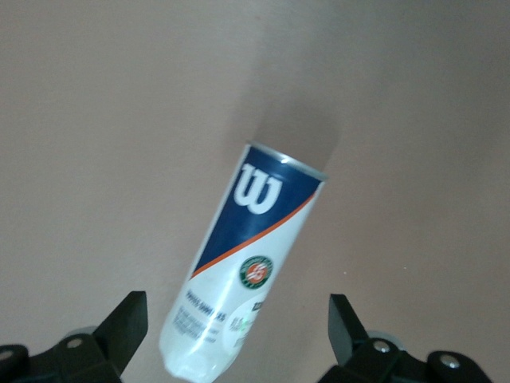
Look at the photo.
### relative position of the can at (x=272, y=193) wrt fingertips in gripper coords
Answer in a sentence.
Shift 0.8 inches right, 2.2 inches up and 2.9 inches forward.

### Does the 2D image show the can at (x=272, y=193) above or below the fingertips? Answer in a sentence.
The can at (x=272, y=193) appears above the fingertips in the 2D image.

